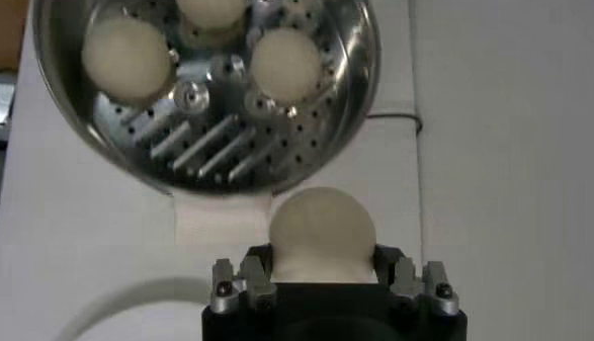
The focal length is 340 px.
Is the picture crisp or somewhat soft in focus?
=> The picture is somewhat soft and slightly blurry.
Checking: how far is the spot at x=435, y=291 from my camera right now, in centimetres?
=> approx. 15.1 centimetres
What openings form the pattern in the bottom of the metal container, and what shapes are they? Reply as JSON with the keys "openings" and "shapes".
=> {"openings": "holes and slots", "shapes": ["round", "elongated"]}
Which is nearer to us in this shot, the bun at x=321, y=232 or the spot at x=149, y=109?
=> the bun at x=321, y=232
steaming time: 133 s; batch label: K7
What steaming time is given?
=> The steaming time given is 133 s.
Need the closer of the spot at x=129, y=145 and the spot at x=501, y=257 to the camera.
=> the spot at x=129, y=145
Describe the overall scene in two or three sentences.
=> A black gripper holds a pale, rounded, bun-like item above a white surface. Beyond it is a shiny round metal steamer-like container with more pale round items inside. Part of a white circular object shows at the lower left.
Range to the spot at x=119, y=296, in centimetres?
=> approx. 44.0 centimetres
